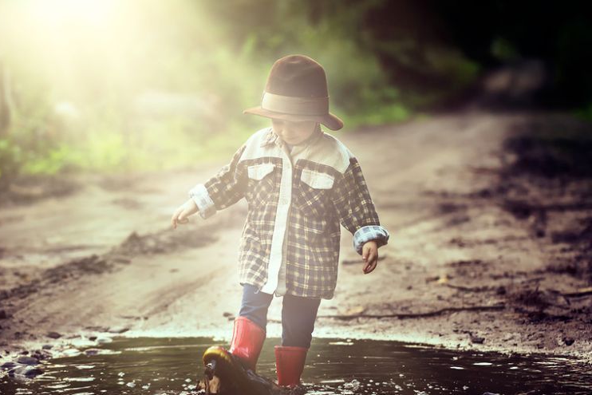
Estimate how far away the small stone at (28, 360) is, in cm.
434.0
